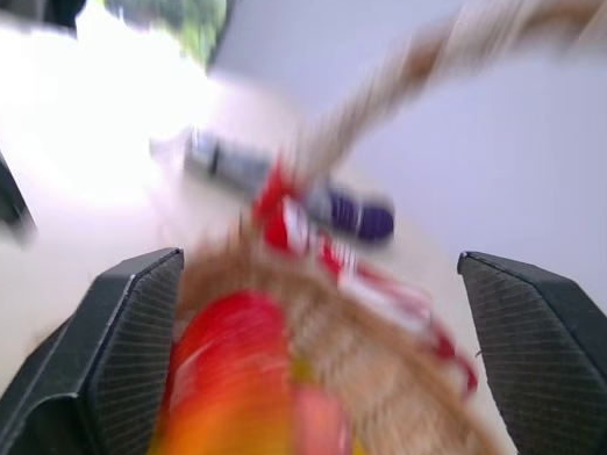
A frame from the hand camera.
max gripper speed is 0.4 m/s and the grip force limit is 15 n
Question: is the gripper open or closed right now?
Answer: the gripper is open, with a wide gap between its two fingers.

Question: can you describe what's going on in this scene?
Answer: a gripper with two dark ridged fingers is over a woven basket with a rope-like handle and a red and white ribbon tied to it. inside the basket is something shiny in red and yellow, along with other colorful items. a grey and dark purple cylindrical object lies on the pale surface behind it, and the view is fairly blurry.

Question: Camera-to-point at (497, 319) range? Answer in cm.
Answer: 9.0 cm.

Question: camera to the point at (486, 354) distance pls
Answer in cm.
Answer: 9.5 cm.

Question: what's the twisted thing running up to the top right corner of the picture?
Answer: a rope-like basket handle

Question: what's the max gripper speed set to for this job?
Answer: the max gripper speed is set to 0.4 m/s.

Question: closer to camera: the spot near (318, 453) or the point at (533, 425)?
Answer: The point at (533, 425).

